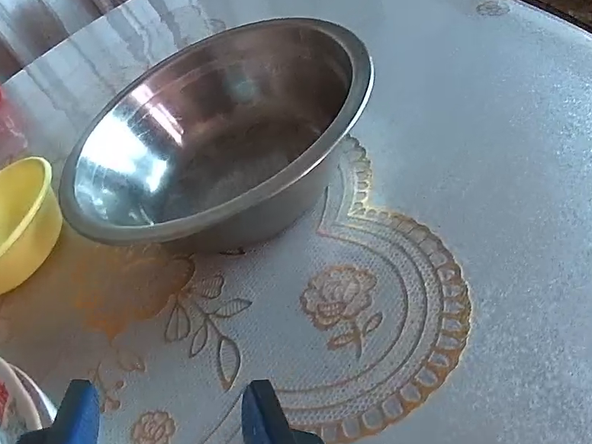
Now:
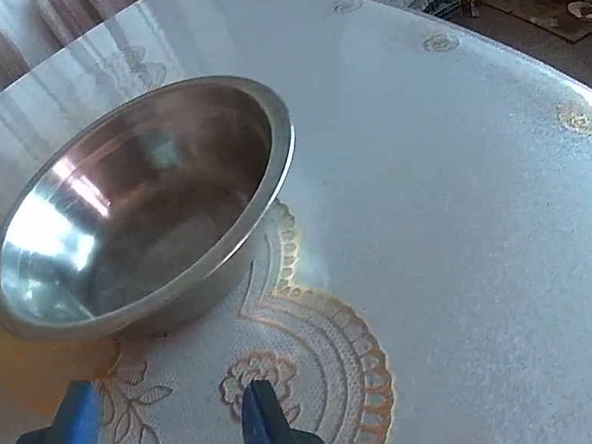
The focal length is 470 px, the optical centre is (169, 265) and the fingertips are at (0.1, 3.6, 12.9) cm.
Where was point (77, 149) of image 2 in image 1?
[155, 78]
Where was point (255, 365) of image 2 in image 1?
[336, 277]
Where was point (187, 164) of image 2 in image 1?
[263, 99]
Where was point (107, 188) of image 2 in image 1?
[184, 117]
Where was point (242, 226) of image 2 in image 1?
[319, 147]
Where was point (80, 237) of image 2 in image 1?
[153, 161]
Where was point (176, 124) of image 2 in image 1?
[254, 62]
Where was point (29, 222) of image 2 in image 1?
[103, 142]
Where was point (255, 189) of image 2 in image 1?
[332, 118]
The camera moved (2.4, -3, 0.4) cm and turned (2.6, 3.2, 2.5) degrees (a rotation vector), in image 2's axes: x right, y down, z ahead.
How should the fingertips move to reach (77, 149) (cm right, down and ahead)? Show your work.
Same point in image 1: (155, 78)
Lens distortion: too large to triangulate
Depth ≈ 26.2 cm
Right of the camera ≈ -5.3 cm
Down from the camera ≈ -6.7 cm
From the fingertips = (right, down, depth) − fingertips = (-5.3, -6.7, 26.2) − (0.1, 3.6, 12.9) = (-5.4, -10.3, 13.3) cm
Between the fingers? no
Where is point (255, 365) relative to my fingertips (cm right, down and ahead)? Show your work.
Same point in image 1: (336, 277)
Lens distortion: small
Without the rotation = (336, 277) rotated by (-2.6, -3.2, -2.5) degrees = (308, 291)
Shift in y = 291 − 365 = -74 px
Pixels from centre = 291 − 265 = 26 px
Depth = (focal length × move down − pixels from centre × move ahead) / shift = (470 × (-3) − 26 × 0.4) / (-74) = (-1410 − 10.4) / (-74) = -1420.4 / (-74) = 19.2 cm
Right of the camera = (x − centre x) × depth / focal length = (255 − 169) × 19.2 / 470 = 3.5 cm
Down from the camera = (y − centre y) × depth / focal length = (365 − 265) × 19.2 / 470 = 4.1 cm
From the fingertips = (right, down, depth) − fingertips = (3.5, 4.1, 19.2) − (0.1, 3.6, 12.9) = (3.4, 0.5, 6.3) cm
Between the fingers? no
